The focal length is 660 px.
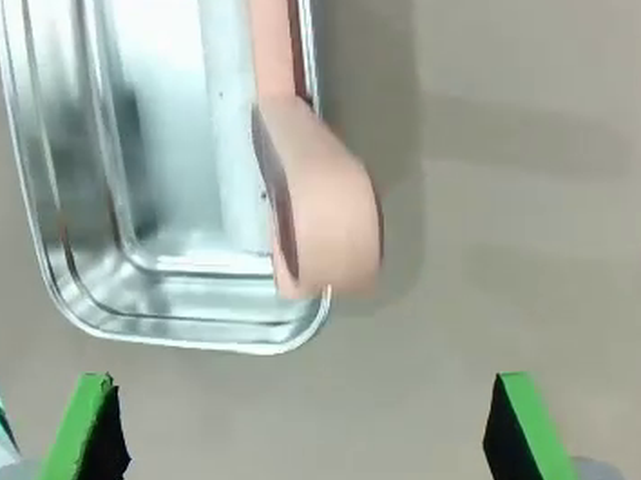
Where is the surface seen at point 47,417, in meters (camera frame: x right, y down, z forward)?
(-0.172, 0.113, 0.381)

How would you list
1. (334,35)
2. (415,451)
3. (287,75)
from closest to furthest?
(287,75), (334,35), (415,451)

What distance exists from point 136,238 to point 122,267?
1.7 centimetres

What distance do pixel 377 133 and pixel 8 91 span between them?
0.499 ft

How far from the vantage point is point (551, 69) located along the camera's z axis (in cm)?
24.1

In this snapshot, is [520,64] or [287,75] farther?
[520,64]

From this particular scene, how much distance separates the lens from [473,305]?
11.21 inches

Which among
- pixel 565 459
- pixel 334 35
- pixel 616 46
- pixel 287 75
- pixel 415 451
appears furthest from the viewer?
pixel 415 451

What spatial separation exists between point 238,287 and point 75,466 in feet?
0.628

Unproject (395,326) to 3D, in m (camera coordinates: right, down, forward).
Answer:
(0.034, 0.040, 0.297)

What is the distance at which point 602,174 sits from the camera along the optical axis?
25.0 centimetres

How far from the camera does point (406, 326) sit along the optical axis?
0.972ft

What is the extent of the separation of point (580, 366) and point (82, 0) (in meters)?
0.282

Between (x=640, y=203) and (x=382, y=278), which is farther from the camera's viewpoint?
(x=382, y=278)

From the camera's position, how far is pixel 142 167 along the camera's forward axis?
29.9 centimetres

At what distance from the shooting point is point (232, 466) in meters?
0.353

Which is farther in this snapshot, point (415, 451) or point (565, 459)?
point (415, 451)

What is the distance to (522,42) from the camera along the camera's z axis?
0.788 feet

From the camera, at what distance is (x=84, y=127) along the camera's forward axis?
0.283 metres

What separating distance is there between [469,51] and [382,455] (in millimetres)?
204

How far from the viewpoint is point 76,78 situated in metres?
0.275

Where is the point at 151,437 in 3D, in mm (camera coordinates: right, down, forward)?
(-98, 115, 362)

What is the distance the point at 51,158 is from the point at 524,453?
0.228 meters
